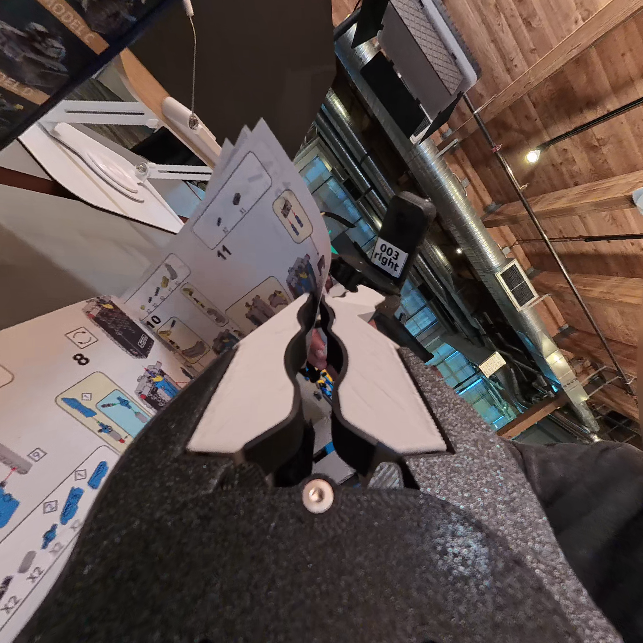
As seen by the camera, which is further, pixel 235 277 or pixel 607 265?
pixel 607 265

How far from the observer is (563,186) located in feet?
9.96

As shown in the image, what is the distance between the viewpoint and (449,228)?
12.866 ft

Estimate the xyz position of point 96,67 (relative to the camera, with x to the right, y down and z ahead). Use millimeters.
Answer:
(-124, -139, 148)

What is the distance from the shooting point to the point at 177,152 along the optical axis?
1.26m

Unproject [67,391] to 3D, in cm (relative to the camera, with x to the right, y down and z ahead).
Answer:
(-12.7, 3.5, 13.5)

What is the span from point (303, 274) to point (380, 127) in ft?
19.65

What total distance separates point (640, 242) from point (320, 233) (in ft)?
13.89

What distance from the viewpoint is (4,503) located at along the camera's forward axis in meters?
0.10

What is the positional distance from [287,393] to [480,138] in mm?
4600

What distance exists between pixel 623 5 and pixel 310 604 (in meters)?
2.95

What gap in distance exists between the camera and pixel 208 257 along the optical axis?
6.99 inches

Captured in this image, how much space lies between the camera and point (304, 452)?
253 millimetres

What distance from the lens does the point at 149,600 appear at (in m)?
0.04

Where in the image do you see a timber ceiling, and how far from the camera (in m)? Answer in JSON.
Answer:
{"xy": [556, 87], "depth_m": 2.419}

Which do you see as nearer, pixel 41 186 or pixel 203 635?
pixel 203 635

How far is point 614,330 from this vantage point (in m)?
3.63

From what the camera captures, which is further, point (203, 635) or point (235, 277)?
point (235, 277)
